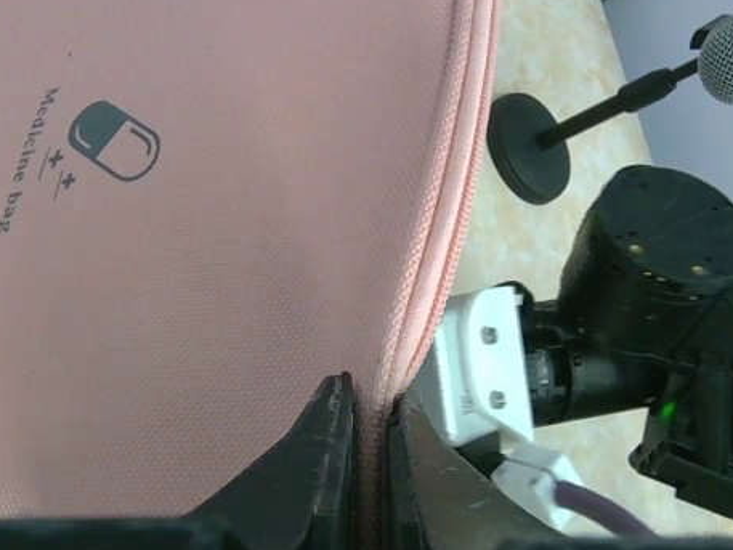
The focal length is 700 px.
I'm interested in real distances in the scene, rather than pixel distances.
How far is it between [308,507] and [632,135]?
0.844 metres

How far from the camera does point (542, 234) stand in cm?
66.2

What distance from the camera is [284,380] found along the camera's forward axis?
0.481 feet

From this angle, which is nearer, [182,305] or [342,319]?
[342,319]

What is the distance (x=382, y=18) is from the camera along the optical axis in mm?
172

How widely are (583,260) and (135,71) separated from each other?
16.9 centimetres

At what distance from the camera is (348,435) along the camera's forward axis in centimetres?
11.4

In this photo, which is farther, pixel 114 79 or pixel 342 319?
pixel 114 79

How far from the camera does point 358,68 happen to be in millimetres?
169

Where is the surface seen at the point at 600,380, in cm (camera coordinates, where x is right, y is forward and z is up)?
(10.0, 29.3, -4.5)

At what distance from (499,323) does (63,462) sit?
129 mm

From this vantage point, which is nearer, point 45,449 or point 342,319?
point 342,319

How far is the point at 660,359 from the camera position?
0.276m

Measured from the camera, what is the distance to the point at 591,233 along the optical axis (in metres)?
0.254

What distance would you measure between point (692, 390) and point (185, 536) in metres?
0.282

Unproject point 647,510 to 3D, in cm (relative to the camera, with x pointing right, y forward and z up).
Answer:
(27.0, 65.2, -22.7)

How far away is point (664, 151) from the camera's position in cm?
89.7
